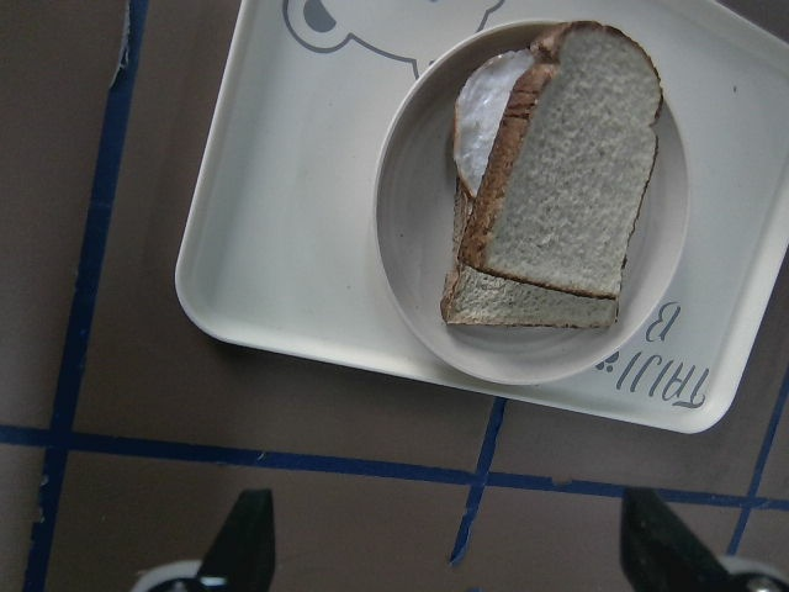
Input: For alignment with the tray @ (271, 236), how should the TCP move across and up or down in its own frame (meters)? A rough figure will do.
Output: left by 0.08 meters; up by 0.07 meters
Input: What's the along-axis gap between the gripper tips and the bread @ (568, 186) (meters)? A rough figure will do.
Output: 0.14 meters
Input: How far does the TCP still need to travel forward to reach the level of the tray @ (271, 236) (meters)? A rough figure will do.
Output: 0.14 meters
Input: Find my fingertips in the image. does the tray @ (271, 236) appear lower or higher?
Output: higher
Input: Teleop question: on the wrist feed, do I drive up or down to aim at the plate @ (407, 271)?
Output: up
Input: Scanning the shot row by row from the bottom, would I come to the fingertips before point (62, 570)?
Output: no
